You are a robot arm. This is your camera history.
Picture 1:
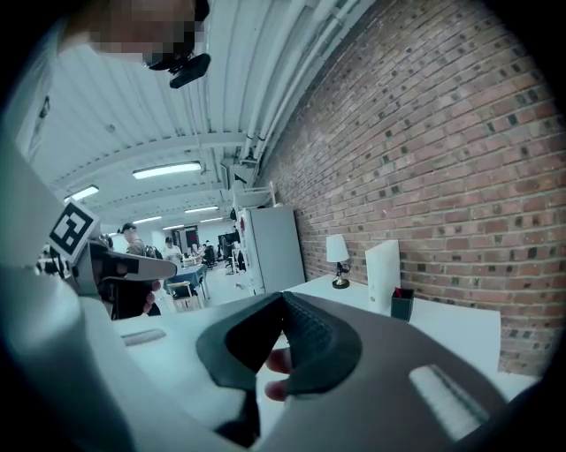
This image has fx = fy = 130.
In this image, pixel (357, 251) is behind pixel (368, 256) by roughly 33.9 cm.
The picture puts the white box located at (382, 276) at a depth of 50.7 cm.
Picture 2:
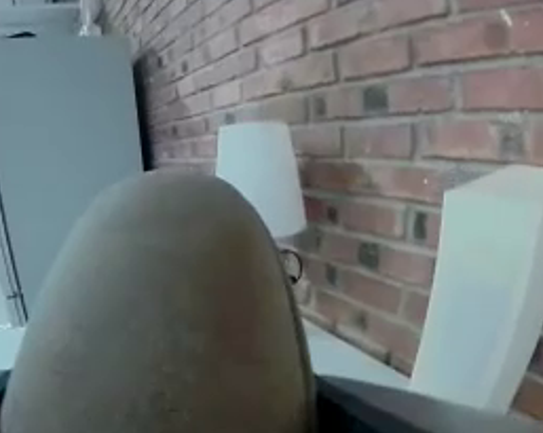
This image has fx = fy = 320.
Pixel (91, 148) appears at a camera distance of 90.5 cm.
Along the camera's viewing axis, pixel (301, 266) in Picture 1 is 153.0 cm out.
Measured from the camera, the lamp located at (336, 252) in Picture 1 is 87.1 cm away.
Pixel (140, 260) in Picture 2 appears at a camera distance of 7.8 cm.
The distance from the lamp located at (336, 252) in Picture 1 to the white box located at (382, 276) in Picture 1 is 37.9 cm.
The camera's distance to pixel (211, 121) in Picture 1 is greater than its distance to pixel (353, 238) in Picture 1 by 65.9 cm.
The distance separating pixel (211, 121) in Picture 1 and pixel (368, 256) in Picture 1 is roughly 244.5 cm.
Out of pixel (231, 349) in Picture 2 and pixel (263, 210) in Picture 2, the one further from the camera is pixel (263, 210) in Picture 2.
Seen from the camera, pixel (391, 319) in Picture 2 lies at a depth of 52.6 cm.
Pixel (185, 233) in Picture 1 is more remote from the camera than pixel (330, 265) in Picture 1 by 276.3 cm.
